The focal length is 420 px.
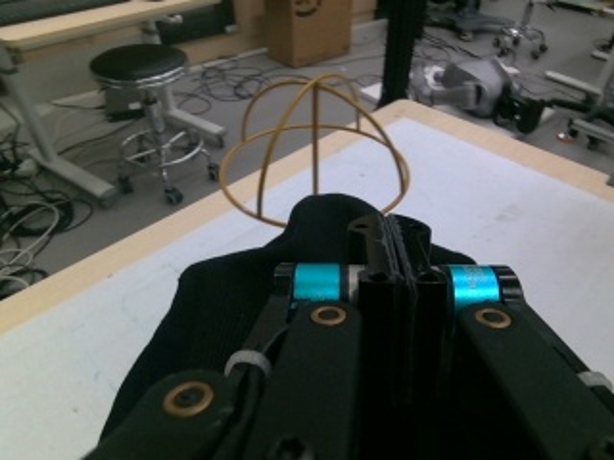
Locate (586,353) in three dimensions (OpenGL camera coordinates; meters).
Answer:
(0.294, -0.131, -0.411)

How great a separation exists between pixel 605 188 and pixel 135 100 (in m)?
2.17

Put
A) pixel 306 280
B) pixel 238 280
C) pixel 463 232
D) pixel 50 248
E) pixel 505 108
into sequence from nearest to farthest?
pixel 306 280
pixel 238 280
pixel 463 232
pixel 50 248
pixel 505 108

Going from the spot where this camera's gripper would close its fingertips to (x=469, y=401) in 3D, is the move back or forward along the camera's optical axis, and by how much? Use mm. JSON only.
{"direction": "back", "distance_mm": 45}

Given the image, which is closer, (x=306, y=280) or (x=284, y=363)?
(x=284, y=363)

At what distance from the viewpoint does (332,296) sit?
3.48 inches

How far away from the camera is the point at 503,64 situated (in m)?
2.82

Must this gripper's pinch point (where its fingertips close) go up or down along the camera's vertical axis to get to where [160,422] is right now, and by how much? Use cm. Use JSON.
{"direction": "down", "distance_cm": 1.7}

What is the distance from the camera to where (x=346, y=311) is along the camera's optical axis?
7.3 cm

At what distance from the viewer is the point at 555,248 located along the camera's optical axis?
1.738ft

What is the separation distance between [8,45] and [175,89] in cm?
133.0

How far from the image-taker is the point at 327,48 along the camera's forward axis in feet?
9.24

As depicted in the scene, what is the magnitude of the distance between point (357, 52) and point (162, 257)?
9.099 feet

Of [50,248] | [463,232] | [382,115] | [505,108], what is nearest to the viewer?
[463,232]

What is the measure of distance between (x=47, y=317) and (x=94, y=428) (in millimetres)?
154

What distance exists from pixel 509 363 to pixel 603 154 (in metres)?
2.37

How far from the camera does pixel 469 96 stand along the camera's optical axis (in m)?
1.99

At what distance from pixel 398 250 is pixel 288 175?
578 mm

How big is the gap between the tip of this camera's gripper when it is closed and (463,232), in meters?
0.49

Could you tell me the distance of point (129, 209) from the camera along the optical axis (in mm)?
1629

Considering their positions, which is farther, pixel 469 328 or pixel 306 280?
pixel 306 280

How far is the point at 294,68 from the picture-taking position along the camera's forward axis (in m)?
2.71

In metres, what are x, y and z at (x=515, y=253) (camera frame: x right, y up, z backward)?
(0.274, -0.032, -0.523)

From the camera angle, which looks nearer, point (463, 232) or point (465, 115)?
point (463, 232)

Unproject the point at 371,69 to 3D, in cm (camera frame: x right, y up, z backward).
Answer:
(42.5, 104.9, -269.6)

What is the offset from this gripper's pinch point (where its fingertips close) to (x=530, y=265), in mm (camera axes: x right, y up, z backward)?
(266, -38, -395)

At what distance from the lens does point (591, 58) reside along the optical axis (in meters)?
2.91
